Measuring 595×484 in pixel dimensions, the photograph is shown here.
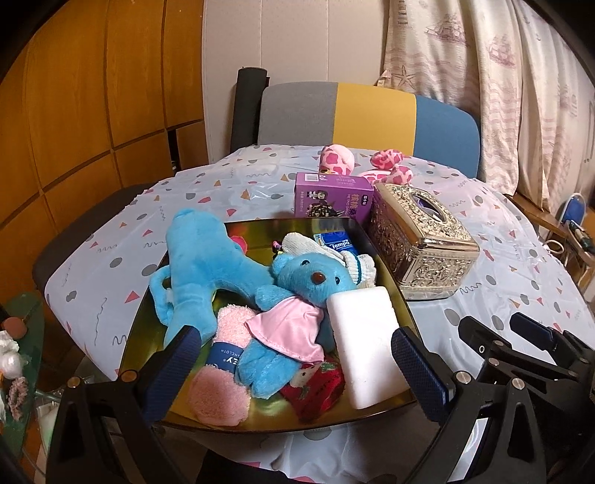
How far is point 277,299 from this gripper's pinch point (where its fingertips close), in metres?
0.075

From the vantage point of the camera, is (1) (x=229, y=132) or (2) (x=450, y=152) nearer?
(2) (x=450, y=152)

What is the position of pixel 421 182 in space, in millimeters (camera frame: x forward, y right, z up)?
(637, 414, 254)

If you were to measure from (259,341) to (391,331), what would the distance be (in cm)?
11.4

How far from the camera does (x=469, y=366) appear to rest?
0.642 feet

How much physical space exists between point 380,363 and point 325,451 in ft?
0.320

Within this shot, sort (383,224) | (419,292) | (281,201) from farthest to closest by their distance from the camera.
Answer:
(281,201) → (383,224) → (419,292)

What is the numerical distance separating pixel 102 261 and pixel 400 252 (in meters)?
0.527

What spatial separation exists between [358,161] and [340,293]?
25.97 inches

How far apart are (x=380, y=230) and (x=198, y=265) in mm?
243

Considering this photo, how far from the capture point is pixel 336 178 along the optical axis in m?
0.338

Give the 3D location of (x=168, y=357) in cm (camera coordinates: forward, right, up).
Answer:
(7.5, -5.1, -3.9)

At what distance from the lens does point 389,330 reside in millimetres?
172

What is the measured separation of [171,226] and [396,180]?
360mm

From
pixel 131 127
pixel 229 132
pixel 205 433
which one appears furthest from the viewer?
pixel 229 132

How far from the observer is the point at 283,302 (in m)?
0.201

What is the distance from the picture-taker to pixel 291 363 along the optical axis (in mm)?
182

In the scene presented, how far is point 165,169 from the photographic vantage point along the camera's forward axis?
1.039 metres

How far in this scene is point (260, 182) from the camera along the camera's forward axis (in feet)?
1.885

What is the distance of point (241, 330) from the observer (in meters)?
0.200

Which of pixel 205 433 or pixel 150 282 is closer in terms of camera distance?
pixel 205 433

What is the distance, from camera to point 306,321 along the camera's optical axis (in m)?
0.191

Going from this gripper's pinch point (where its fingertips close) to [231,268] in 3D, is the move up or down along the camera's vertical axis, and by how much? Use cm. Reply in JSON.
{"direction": "up", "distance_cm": 2.6}

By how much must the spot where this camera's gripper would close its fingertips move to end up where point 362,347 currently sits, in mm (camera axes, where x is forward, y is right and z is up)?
(32, 52, -32)

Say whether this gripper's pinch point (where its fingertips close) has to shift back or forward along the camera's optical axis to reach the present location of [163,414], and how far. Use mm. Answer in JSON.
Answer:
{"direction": "back", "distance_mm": 70}

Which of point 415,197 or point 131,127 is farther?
point 131,127

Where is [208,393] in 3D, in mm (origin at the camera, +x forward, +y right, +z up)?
(154, -70, -108)
